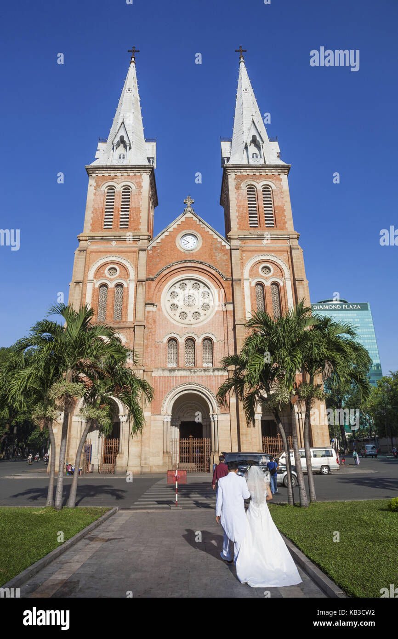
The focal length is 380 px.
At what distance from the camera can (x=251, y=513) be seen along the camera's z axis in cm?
655

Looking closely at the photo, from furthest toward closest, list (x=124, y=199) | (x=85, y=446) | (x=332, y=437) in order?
(x=332, y=437)
(x=124, y=199)
(x=85, y=446)

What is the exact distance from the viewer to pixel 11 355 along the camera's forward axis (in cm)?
1270

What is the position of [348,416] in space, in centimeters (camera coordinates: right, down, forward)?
(1988, 1292, 5066)

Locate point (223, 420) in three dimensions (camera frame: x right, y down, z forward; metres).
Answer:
(1.70, 7.10, 26.83)

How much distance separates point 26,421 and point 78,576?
60183 mm

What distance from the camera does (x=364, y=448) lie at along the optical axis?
2542 inches

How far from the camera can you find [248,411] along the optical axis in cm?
1536

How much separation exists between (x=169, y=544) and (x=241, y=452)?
9.71 m

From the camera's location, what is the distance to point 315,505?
12.1 metres

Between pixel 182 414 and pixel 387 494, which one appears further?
pixel 182 414

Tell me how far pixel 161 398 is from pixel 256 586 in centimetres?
2195

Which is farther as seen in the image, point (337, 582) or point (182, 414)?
point (182, 414)

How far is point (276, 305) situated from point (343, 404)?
93.6 ft

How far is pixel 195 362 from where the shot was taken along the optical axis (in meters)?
28.8

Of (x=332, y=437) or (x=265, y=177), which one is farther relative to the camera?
(x=332, y=437)

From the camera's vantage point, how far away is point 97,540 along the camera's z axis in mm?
8820

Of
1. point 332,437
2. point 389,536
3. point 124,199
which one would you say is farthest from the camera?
point 332,437

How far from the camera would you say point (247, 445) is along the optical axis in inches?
993

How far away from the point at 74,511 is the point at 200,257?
75.2ft

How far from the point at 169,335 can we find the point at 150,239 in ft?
35.2

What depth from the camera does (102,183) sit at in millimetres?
33438

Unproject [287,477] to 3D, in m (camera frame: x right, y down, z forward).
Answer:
(2.93, 5.20, 12.55)
